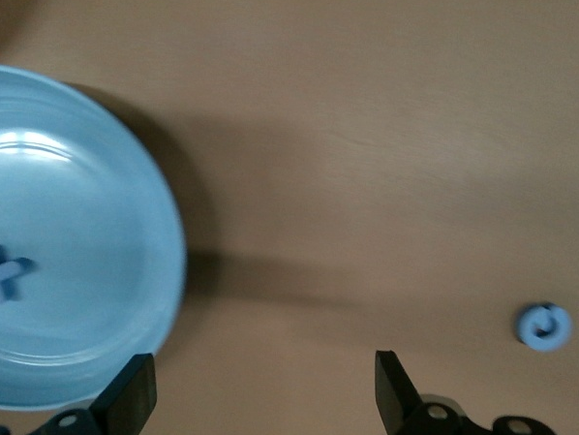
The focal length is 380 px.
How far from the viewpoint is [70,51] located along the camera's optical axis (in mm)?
212

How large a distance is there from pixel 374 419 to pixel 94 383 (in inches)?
7.37

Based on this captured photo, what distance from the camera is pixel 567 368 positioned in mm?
255

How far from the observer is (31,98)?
203 millimetres

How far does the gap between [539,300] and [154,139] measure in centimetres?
26.8

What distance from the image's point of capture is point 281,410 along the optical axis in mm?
257

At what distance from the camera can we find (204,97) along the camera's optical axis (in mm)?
218

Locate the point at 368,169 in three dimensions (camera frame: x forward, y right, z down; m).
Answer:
(0.228, 0.048, -0.029)

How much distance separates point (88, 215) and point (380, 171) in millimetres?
178

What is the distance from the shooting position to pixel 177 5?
0.21 metres

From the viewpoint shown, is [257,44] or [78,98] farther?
[257,44]

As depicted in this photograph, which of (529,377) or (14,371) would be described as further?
(529,377)

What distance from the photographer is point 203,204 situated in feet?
0.75

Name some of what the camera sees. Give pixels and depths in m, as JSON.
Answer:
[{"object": "blue letter", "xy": [544, 327], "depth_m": 0.243}]

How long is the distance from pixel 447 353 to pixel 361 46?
0.20 metres

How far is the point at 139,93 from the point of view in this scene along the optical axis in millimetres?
217

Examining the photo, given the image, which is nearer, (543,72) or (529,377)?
(543,72)

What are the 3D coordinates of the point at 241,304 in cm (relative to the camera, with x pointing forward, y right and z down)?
(24.2, -3.1, 5.6)
